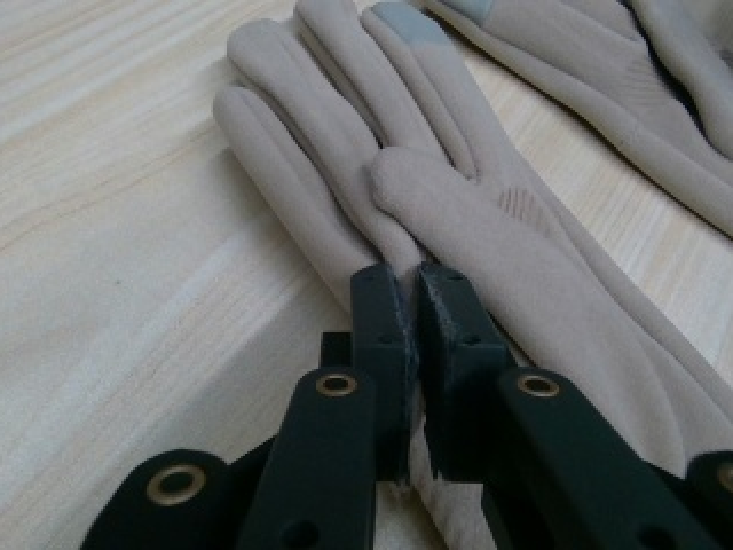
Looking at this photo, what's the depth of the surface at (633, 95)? 17.8cm
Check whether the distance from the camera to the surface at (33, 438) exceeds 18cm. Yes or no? no
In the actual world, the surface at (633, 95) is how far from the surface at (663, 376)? 11.1cm
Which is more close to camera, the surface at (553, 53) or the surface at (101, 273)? the surface at (101, 273)
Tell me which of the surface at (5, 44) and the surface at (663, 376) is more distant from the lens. the surface at (5, 44)
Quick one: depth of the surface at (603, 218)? 15.9cm
